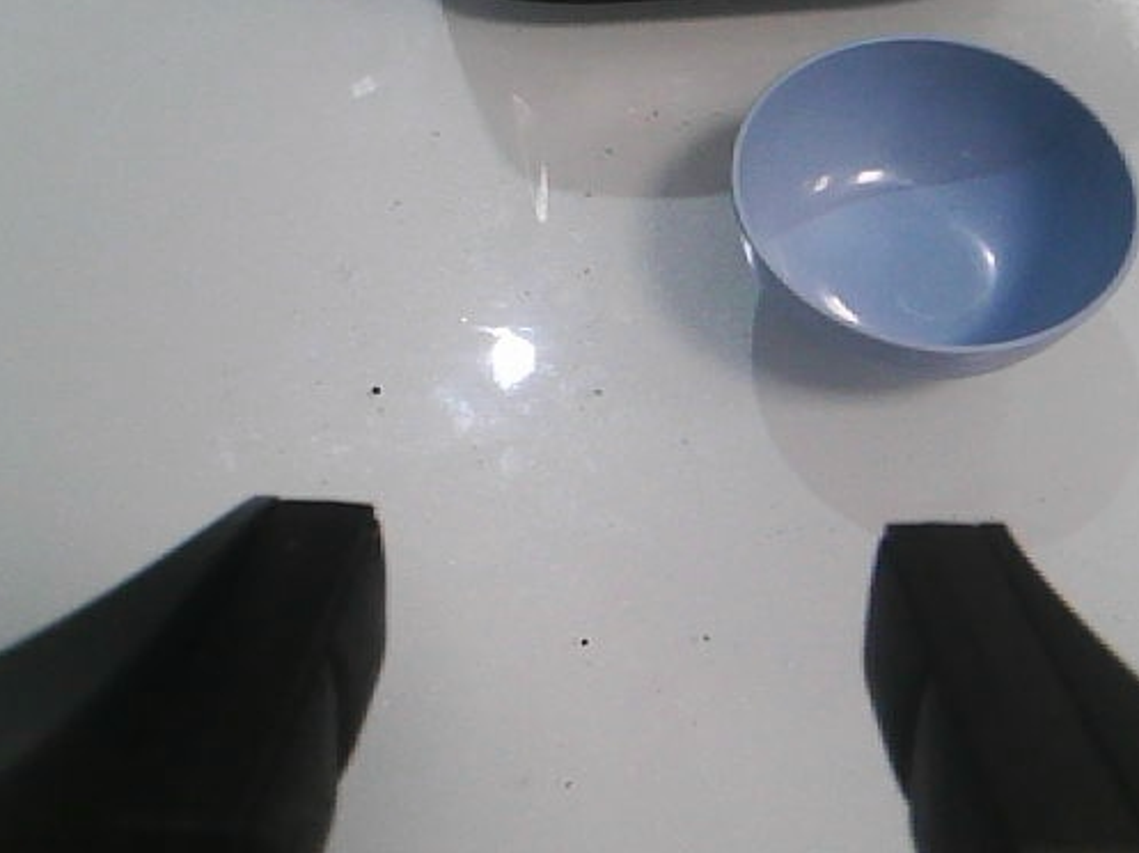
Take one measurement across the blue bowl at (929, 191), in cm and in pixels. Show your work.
Actual size ≈ 13.3 cm
Edges: (771, 87), (1099, 306)
Size in pixels = √((1099 − 771)² + (306 − 87)²) = 394 px
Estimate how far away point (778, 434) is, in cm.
38.6
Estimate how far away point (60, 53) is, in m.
0.480
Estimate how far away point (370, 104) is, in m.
0.466
